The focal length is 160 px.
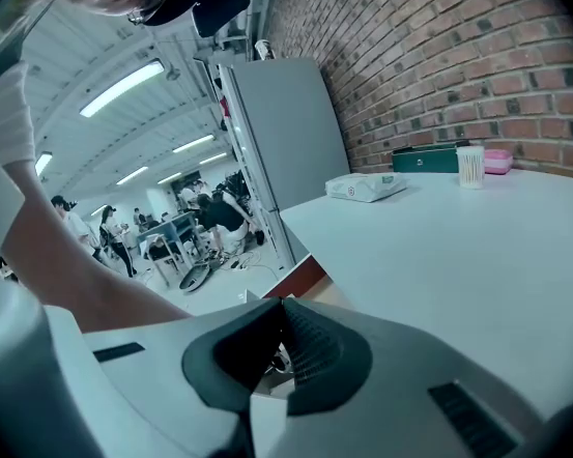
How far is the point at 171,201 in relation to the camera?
335.2cm

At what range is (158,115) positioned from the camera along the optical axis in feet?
7.146

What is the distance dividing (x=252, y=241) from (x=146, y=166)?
11.319 ft

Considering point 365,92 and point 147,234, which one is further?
point 147,234

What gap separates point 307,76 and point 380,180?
874 mm

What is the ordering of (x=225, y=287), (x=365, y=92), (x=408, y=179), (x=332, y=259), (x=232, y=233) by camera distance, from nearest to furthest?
(x=332, y=259) < (x=408, y=179) < (x=365, y=92) < (x=225, y=287) < (x=232, y=233)

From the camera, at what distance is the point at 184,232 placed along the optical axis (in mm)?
2132

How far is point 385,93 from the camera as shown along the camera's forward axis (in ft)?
1.582

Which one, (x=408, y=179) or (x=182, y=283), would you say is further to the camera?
(x=182, y=283)

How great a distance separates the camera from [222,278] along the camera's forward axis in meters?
1.751

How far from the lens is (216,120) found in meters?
3.105

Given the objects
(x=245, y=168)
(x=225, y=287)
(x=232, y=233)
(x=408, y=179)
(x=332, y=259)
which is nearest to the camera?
(x=332, y=259)

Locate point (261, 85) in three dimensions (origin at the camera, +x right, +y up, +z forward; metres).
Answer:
(-0.124, 0.752, 0.626)

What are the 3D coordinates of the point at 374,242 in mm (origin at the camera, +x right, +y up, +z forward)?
(112, -19, 186)

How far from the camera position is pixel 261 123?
688mm

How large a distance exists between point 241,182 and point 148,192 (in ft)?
11.923

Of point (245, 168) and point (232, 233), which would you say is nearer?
point (245, 168)

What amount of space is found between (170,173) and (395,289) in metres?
4.456

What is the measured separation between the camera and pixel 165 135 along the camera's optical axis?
2.772 m

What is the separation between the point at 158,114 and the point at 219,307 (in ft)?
12.341

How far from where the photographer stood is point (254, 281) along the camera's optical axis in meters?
1.553

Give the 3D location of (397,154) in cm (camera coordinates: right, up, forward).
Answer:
(40.7, 26.3, 46.8)

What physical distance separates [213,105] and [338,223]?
147.12 inches
